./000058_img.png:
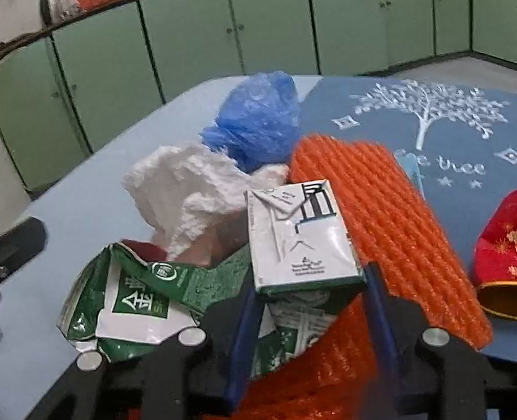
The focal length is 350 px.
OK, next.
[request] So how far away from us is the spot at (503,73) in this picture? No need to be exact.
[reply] Somewhere near 1.71 m.
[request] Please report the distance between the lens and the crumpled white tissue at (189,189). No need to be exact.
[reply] Approximately 0.20 m.
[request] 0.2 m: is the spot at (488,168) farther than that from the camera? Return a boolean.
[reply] true
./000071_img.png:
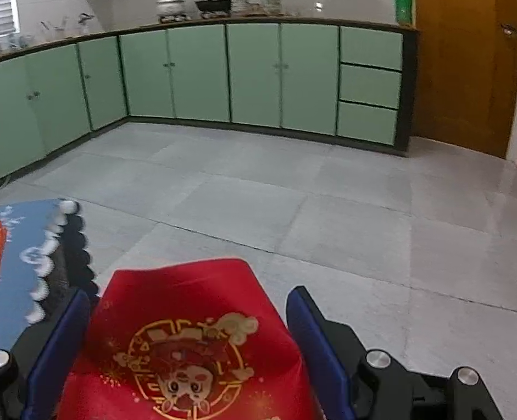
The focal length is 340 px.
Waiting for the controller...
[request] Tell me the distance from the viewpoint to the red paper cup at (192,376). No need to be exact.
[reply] 0.10 m.
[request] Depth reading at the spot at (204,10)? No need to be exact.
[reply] Depth: 2.08 m.
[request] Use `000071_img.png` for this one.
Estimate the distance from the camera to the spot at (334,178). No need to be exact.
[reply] I'd say 1.66 m.
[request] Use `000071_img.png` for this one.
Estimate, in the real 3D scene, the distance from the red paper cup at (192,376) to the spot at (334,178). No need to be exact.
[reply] Just about 1.63 m.
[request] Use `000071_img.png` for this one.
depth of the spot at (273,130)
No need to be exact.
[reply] It's about 2.16 m away.
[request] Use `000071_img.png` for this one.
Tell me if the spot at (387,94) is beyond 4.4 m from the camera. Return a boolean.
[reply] false
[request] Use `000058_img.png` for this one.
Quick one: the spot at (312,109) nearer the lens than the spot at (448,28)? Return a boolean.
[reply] true
